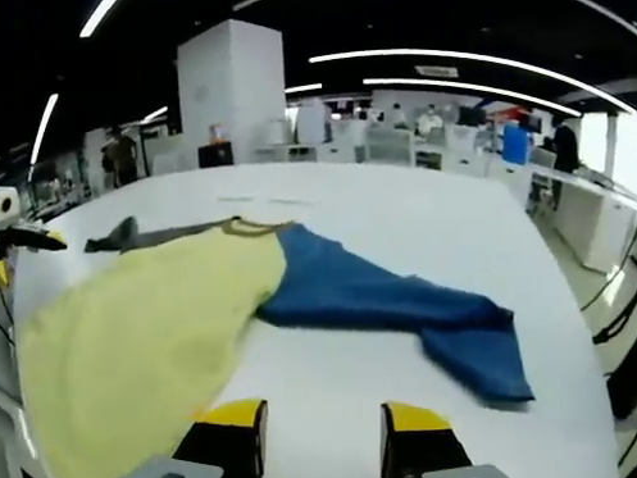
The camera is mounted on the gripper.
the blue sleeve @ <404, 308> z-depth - 0.214 m.
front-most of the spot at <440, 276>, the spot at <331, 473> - The spot at <331, 473>.
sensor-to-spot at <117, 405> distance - 0.127 m.
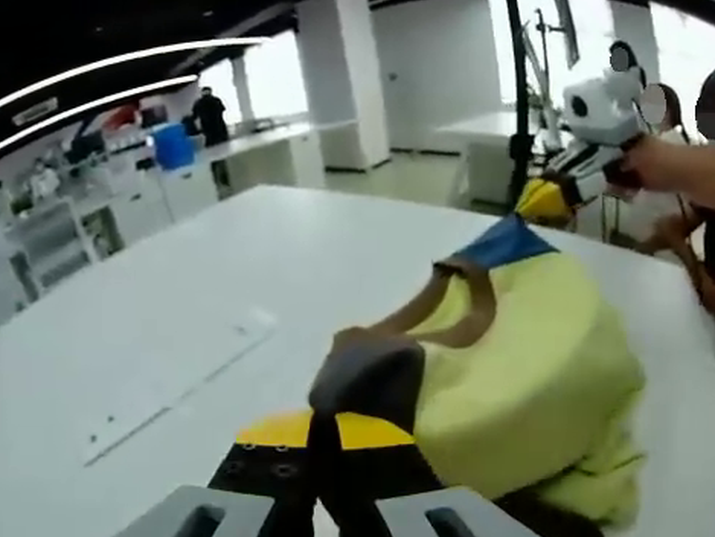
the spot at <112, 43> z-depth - 2.791 m.
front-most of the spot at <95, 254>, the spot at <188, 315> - The spot at <188, 315>.
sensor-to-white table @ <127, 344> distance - 0.359 m.
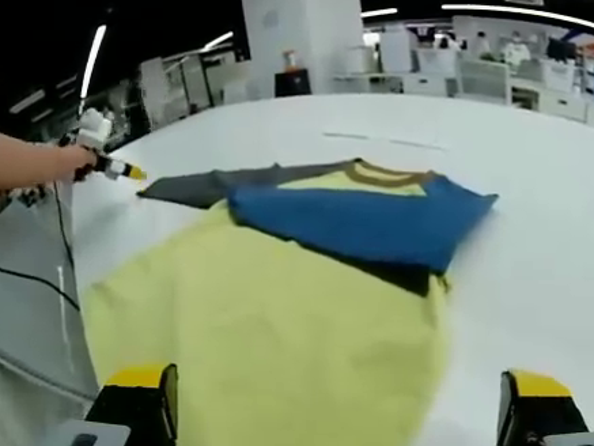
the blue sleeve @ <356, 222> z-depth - 0.271 m.
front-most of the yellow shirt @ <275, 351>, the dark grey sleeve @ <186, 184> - The yellow shirt.
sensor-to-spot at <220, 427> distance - 0.135 m.
